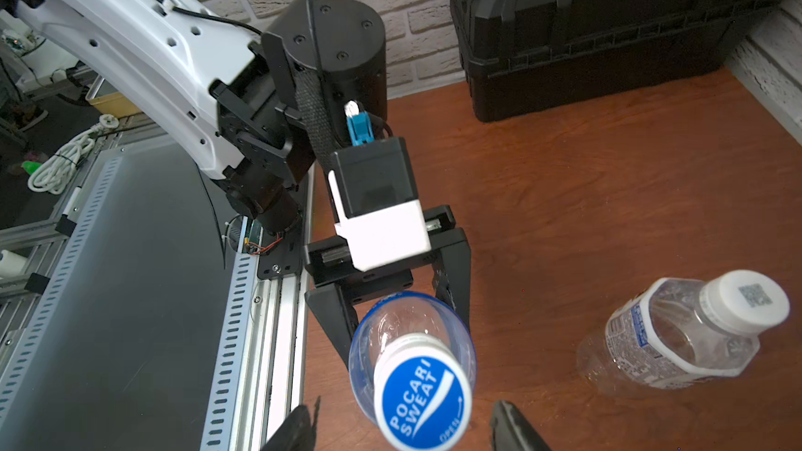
State which side of the image the small white cap at (743,301) should be moved toward to align with the gripper.
Answer:
left
Is the white bottle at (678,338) placed to the right of the hand? Reply YES or NO.
Answer:
YES
i'm wondering: would 20 centimeters forward take the fingertips past the white bottle? Reply YES or NO.
Answer:
YES
